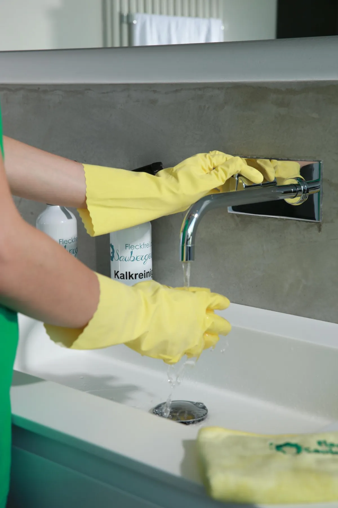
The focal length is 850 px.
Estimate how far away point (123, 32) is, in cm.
141.2
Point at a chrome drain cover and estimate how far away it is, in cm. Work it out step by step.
Location: (183, 411)
Edge pixels: (152, 409), (207, 413)
Apparent size = √((207 − 152)² + (413 − 409)²) = 55 px
Actual size ≈ 8.2 cm
Depth = focal length × actual size / apparent size = 850 × 8.2 / 55 = 126.7 cm
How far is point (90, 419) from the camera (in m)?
1.014
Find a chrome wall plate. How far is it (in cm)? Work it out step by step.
Location: (286, 208)
Edge pixels: (229, 213), (322, 179)
Apparent size = √((322 − 229)² + (213 − 179)²) = 99 px
Actual size ≈ 14.9 cm
Depth = focal length × actual size / apparent size = 850 × 14.9 / 99 = 127.9 cm
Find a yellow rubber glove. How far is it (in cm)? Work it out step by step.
Location: (149, 321)
Edge pixels: (44, 325), (227, 321)
Apparent size = √((227 − 44)² + (325 − 321)²) = 183 px
Actual size ≈ 22.3 cm
Depth = focal length × actual size / apparent size = 850 × 22.3 / 183 = 103.6 cm
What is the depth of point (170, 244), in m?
1.464
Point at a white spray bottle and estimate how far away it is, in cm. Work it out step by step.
Location: (133, 247)
Edge pixels: (126, 283), (151, 164)
Apparent size = √((151 − 126)² + (283 − 164)²) = 122 px
Actual size ≈ 20.1 cm
Depth = focal length × actual size / apparent size = 850 × 20.1 / 122 = 140.0 cm
